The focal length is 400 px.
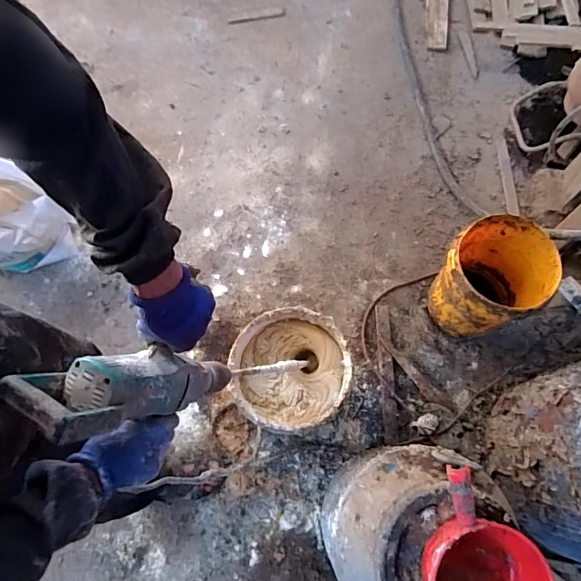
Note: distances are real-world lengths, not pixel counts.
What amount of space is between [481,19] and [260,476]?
80.67 inches

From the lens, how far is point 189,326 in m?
0.53

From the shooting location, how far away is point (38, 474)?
0.46 meters

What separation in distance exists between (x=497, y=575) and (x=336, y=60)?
1.89 metres

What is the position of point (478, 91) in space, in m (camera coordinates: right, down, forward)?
(0.823, -0.855, 1.742)

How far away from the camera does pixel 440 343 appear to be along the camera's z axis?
4.427 ft

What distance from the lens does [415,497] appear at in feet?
2.21

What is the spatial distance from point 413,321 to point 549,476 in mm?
623

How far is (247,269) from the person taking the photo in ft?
4.83

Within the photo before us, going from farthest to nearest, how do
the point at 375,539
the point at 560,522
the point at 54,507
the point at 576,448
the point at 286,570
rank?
the point at 286,570, the point at 560,522, the point at 576,448, the point at 375,539, the point at 54,507

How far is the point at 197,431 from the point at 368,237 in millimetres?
906

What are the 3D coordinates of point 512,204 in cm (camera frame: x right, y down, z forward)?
(87.0, -33.2, 153.2)

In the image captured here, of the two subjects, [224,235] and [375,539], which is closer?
[375,539]

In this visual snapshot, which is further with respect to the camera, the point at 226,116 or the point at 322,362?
the point at 226,116

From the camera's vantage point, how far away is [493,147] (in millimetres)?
1619

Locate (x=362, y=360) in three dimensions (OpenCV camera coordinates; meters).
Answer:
(0.248, 0.239, 1.332)

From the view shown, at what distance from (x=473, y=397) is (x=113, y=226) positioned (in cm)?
122.7

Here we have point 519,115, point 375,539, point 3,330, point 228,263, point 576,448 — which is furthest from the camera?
point 519,115

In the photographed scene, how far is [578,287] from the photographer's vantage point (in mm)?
1262

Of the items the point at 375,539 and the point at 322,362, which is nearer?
the point at 375,539

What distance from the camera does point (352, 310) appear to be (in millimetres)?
1397

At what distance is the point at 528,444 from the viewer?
975 mm

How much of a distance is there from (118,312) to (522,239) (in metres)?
1.33
